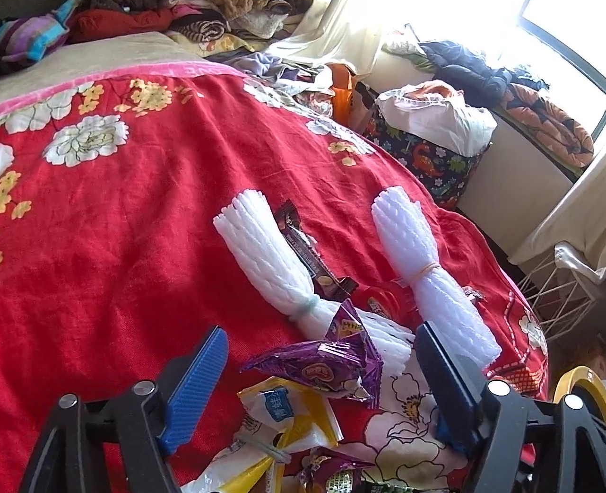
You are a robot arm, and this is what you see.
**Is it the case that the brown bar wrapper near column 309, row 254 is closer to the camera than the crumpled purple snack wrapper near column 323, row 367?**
no

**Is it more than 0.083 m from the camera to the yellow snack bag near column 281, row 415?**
yes

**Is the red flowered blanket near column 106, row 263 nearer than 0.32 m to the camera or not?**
yes

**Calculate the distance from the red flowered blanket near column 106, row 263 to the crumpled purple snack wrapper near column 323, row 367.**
0.144 m

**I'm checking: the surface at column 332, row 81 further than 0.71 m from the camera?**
yes

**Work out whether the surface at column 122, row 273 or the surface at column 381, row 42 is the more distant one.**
the surface at column 381, row 42

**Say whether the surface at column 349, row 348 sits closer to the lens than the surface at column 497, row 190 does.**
yes

